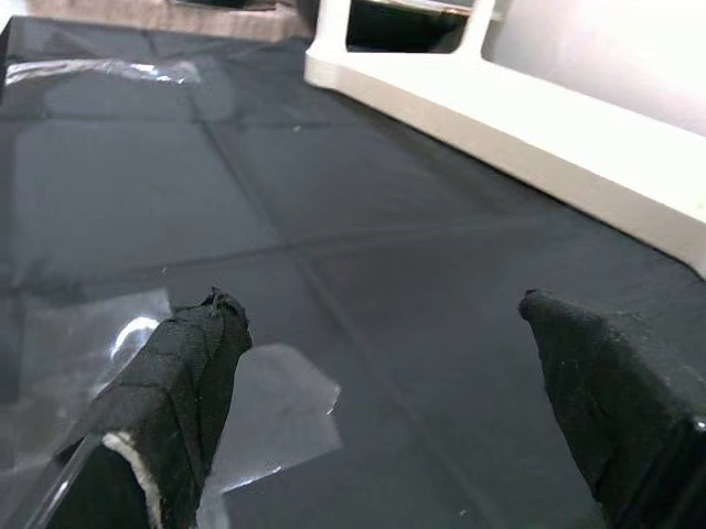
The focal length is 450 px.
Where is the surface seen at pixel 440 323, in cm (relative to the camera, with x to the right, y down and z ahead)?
(4.2, 3.0, 22.2)

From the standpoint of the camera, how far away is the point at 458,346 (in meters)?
0.21

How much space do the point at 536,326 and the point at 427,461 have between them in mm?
85

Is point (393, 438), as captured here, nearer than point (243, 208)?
Yes

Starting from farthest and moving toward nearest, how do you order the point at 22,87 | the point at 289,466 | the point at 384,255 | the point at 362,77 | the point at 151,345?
the point at 362,77, the point at 22,87, the point at 384,255, the point at 289,466, the point at 151,345

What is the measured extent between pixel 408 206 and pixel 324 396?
18.1 cm

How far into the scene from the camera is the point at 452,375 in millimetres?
195

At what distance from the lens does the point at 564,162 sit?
15.58 inches

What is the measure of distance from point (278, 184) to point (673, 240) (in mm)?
310

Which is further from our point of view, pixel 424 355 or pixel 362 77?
pixel 362 77

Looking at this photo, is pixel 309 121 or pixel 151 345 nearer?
pixel 151 345

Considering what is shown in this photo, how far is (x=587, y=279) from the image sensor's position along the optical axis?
0.952 ft

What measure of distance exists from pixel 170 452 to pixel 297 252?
186 millimetres

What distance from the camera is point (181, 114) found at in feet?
1.23

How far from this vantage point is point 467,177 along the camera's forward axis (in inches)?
15.31

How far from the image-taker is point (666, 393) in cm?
6.2

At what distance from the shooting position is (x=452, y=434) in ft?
0.56

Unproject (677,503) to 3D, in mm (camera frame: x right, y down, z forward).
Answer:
(43, 32, 60)

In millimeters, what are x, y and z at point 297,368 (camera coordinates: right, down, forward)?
(-24, 43, 182)

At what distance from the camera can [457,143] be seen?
44.3cm

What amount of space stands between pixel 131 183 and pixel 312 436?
0.651ft

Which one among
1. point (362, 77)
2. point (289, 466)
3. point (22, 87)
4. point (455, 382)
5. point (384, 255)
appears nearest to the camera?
point (289, 466)

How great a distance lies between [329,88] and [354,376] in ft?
1.43
